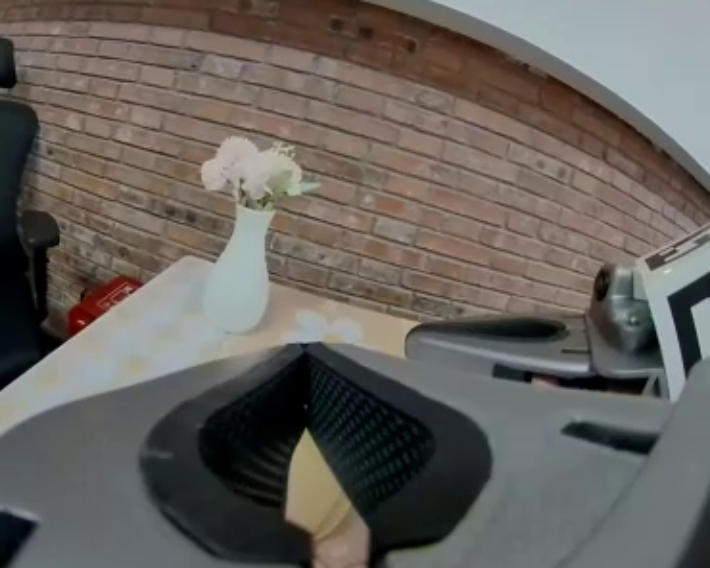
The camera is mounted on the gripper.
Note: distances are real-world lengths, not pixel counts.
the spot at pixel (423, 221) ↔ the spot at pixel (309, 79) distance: 469 mm
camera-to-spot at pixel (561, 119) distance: 683 mm
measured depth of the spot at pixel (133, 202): 655 mm
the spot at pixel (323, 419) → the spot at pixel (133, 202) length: 866 mm
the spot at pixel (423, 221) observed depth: 760 mm
